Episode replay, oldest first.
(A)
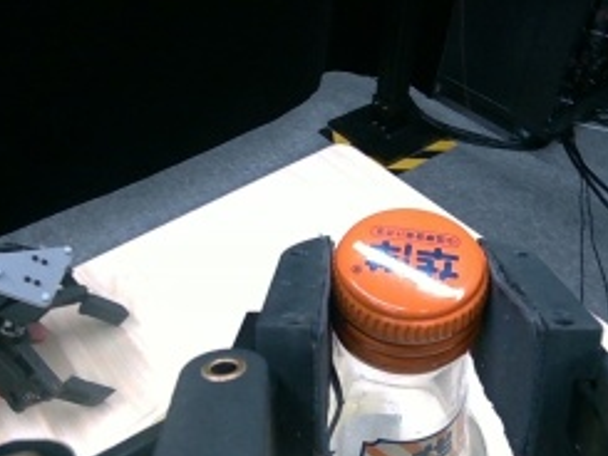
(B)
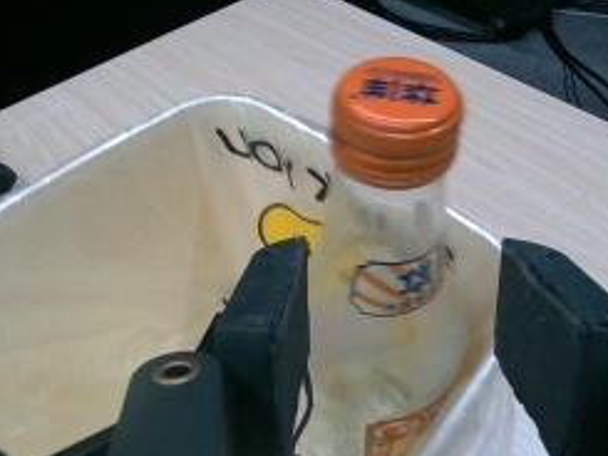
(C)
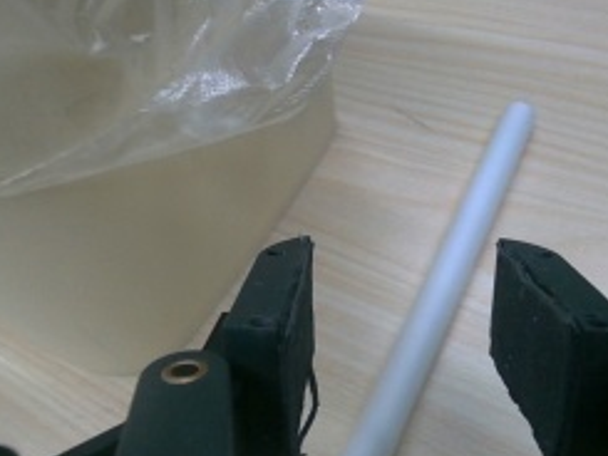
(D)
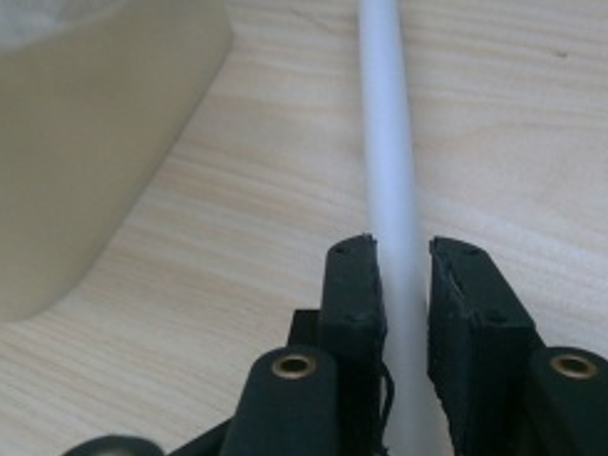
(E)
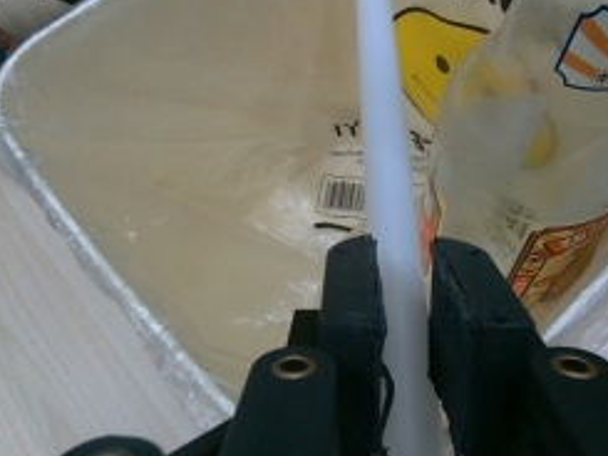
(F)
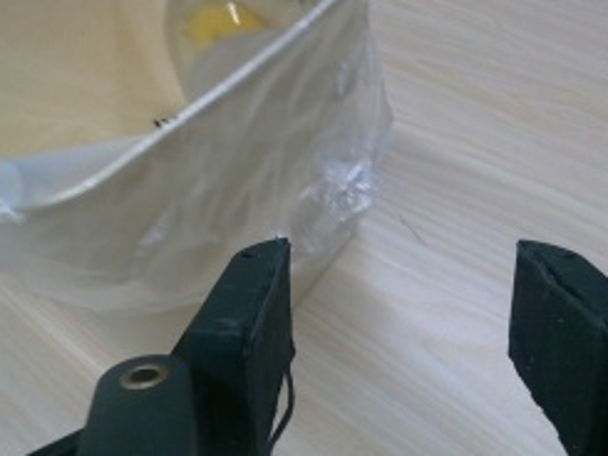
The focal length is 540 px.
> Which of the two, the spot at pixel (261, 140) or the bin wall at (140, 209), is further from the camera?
the spot at pixel (261, 140)
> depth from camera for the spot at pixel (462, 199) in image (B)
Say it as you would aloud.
thirty-eight centimetres
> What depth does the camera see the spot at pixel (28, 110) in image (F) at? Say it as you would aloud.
twenty-seven centimetres
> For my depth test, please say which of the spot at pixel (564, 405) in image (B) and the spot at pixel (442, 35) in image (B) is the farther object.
the spot at pixel (442, 35) in image (B)
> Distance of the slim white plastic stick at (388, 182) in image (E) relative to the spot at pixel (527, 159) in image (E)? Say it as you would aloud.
four centimetres
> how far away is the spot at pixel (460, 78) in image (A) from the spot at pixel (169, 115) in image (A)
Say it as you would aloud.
one hundred three centimetres
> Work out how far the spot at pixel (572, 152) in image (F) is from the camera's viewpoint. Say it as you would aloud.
thirty-two centimetres
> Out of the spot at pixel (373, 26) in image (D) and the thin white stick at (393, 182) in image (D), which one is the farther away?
the spot at pixel (373, 26) in image (D)
